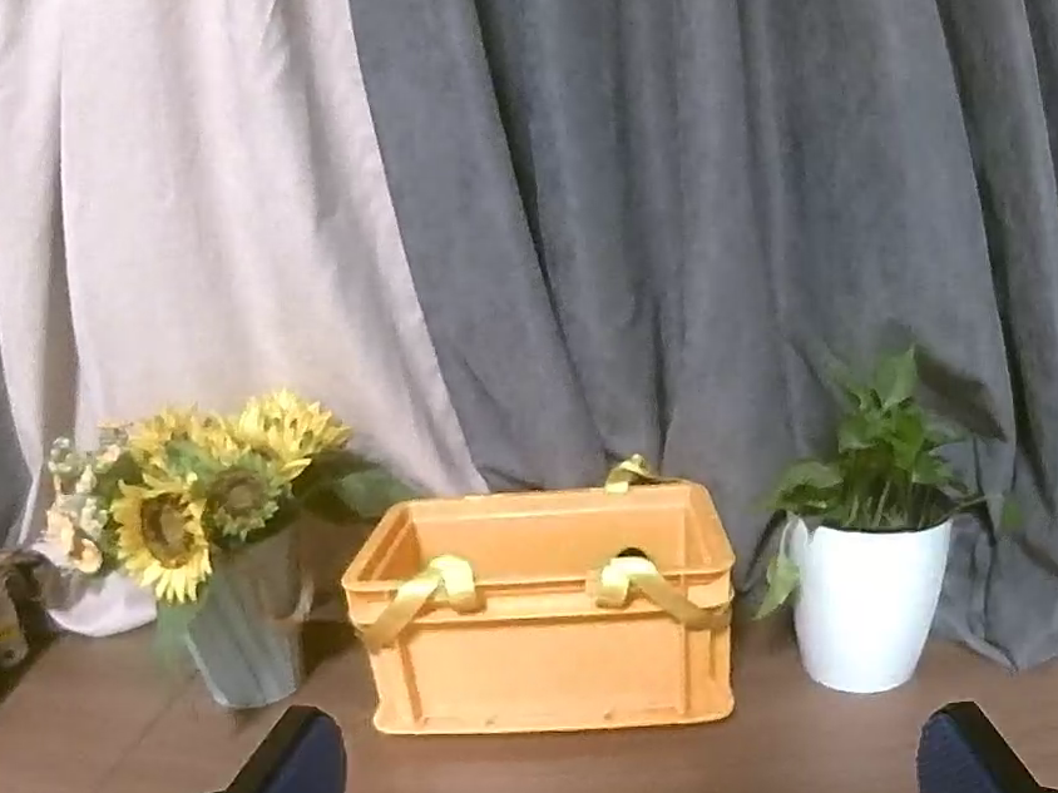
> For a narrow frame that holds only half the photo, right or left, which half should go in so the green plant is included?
Right.
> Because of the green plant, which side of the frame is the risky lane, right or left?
Right.
